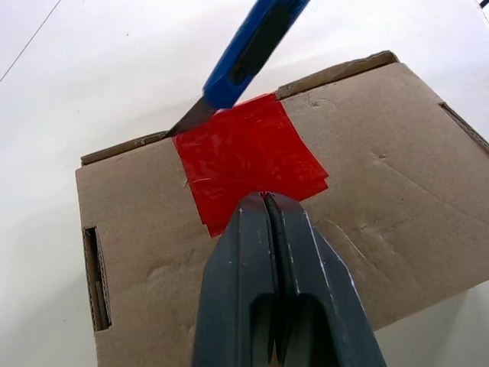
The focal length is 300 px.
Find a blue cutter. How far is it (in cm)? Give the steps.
Location: (270, 18)
Endpoints: (220, 57), (251, 79)
Apparent size = √((251 - 220)² + (79 - 57)²) = 38 px
Actual size ≈ 1.3 cm
Distance from the camera = focal length · actual size / apparent size = 300 · 1.3 / 38 = 10.3 cm
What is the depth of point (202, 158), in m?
0.120
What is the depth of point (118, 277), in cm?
9.7
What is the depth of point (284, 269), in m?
0.062
